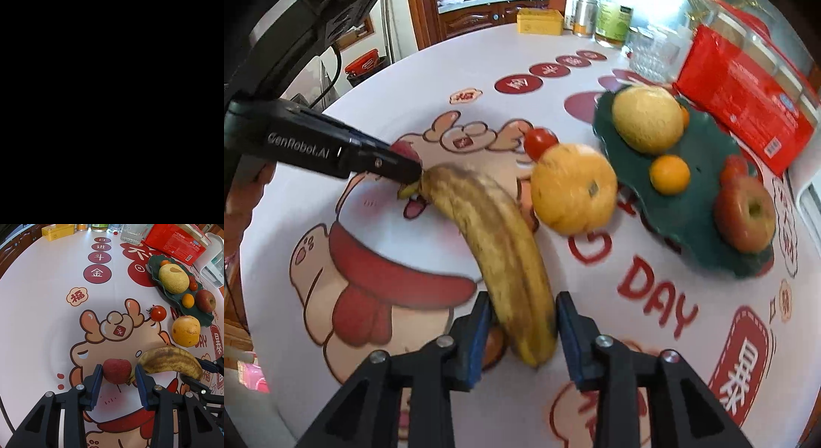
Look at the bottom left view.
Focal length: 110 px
The range from the camera to the tomato at <158, 313> is 0.153 m.
In reality, the small red fruit at <117, 371> is 0.030 m wide.
